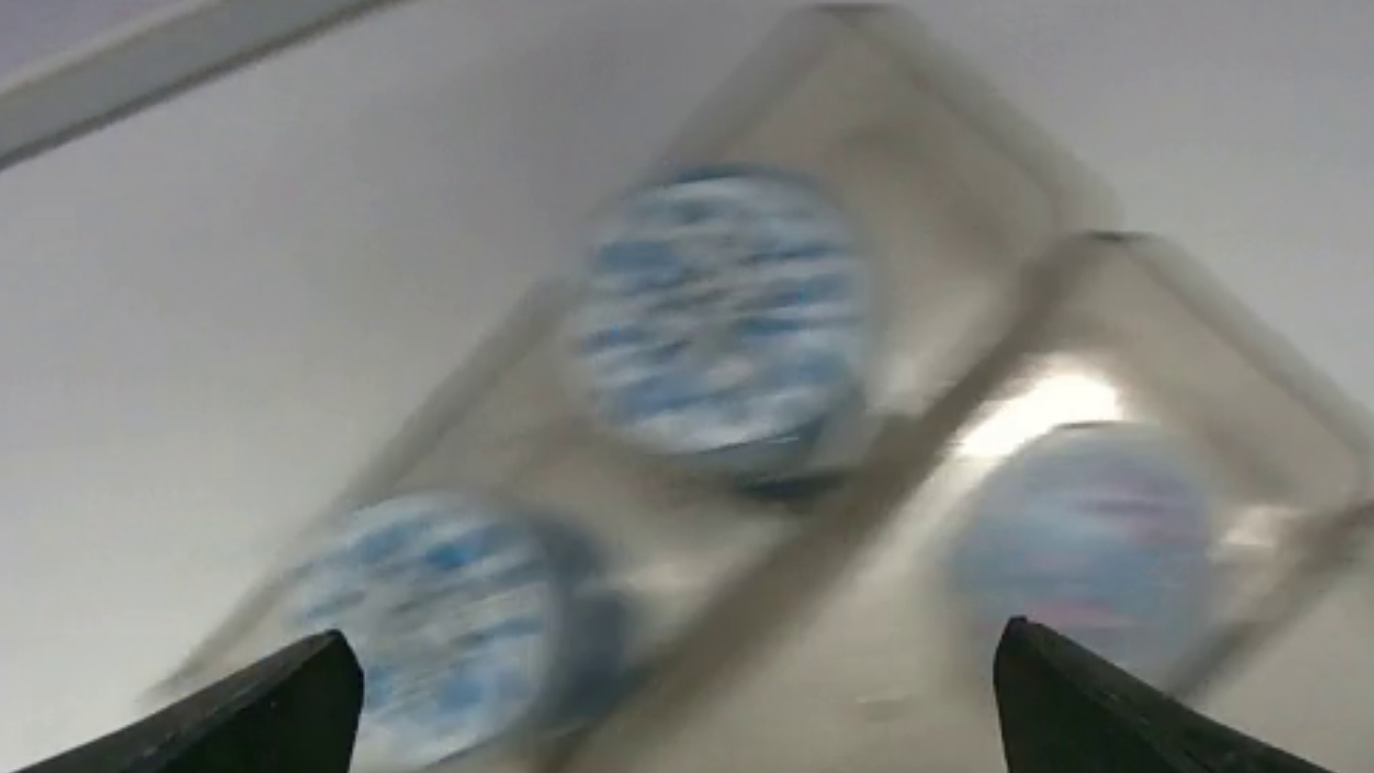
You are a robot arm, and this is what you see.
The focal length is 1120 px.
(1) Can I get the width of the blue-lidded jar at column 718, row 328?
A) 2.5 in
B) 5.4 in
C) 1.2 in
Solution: A
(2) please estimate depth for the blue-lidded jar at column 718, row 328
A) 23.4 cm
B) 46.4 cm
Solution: A
